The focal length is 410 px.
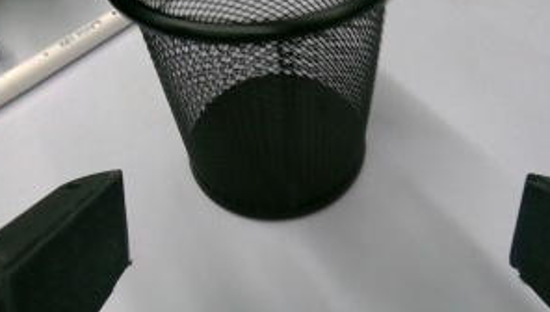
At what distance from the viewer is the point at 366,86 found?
0.476ft

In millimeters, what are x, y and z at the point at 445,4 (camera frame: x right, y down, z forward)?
(108, -97, 255)

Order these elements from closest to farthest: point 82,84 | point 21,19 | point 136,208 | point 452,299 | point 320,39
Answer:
1. point 320,39
2. point 452,299
3. point 136,208
4. point 82,84
5. point 21,19

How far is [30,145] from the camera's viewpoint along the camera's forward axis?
205mm

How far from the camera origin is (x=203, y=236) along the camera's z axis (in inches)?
6.72

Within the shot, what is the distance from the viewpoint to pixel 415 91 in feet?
0.691

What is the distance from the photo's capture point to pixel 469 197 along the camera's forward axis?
17.4 centimetres

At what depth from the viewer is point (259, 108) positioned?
0.130 meters

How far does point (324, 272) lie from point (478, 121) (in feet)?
0.359

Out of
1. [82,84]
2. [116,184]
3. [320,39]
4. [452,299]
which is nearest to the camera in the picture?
[116,184]

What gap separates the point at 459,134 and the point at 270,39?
0.416ft

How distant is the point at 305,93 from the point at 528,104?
0.142 m

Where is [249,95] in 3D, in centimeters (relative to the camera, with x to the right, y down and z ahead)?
(-0.8, -1.9, 12.5)

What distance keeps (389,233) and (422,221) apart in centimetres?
1.5

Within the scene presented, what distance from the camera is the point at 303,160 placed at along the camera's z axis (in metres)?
0.152

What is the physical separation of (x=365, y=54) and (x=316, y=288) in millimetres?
89

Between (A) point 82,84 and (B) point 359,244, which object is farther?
(A) point 82,84

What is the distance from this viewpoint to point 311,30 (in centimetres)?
10.7

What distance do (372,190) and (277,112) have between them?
7.0 centimetres

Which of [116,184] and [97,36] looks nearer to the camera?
[116,184]

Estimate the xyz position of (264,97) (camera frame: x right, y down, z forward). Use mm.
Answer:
(-3, -18, 126)

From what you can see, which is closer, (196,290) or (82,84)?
(196,290)

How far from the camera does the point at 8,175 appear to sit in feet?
0.639
